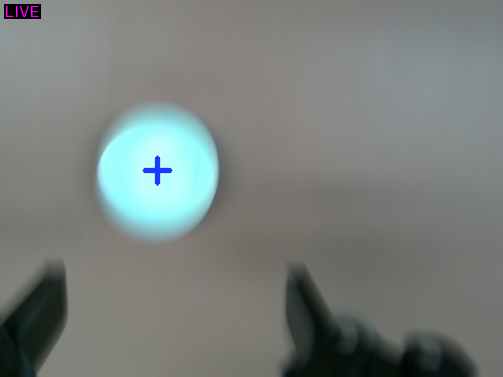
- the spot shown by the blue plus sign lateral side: left
